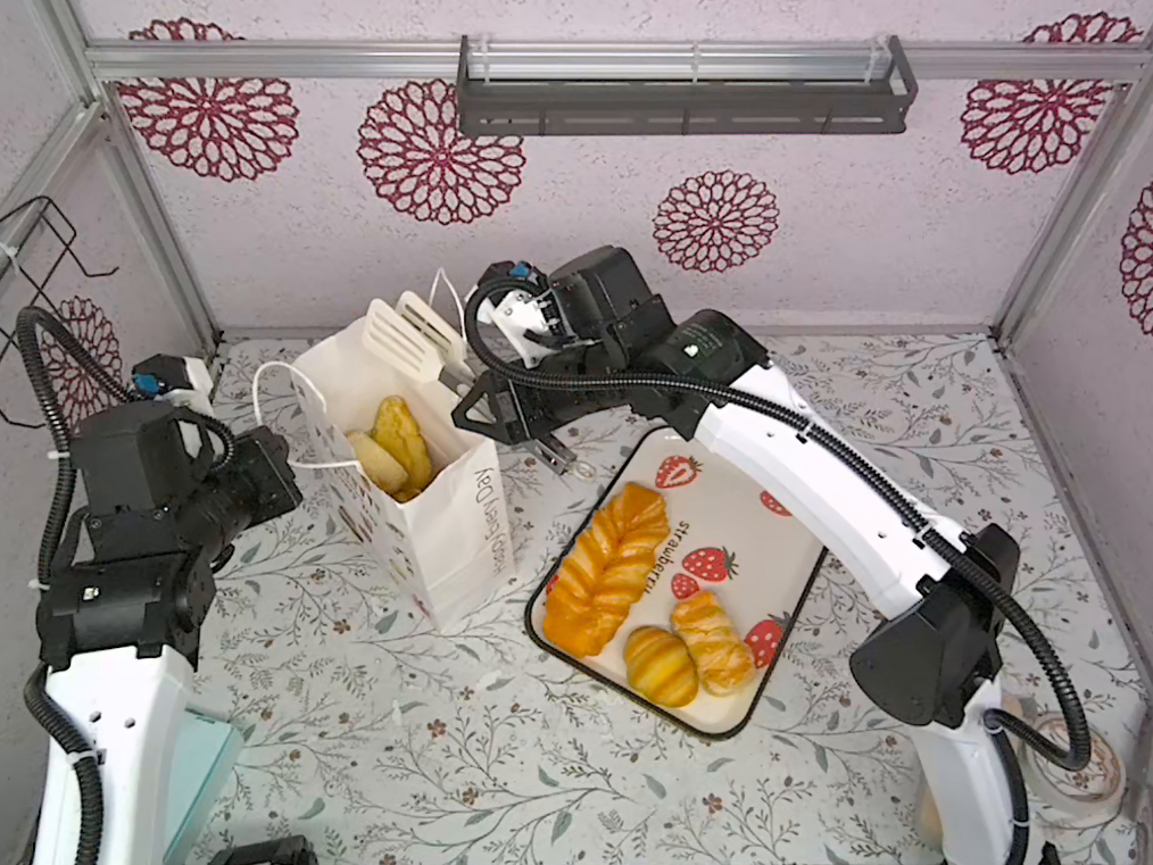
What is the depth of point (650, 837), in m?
0.812
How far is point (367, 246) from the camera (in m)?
1.174
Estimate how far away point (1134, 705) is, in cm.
89.7
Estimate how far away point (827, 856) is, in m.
0.803
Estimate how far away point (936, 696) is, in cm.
53.1
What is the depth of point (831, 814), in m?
0.824
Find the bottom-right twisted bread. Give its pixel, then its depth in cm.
(723, 662), 88.1 cm
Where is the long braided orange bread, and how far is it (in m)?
(599, 582), 0.955 m
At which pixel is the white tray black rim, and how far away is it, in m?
(664, 582), 0.988 m
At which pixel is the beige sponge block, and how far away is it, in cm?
(931, 831), 78.1 cm
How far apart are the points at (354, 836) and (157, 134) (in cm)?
83.3
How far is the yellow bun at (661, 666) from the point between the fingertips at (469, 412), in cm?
33.7
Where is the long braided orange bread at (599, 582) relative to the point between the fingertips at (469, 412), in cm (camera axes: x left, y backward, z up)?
-12.6, -17.8, -19.2
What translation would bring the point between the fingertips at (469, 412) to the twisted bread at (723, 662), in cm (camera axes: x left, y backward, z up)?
-25.3, -10.4, -26.0
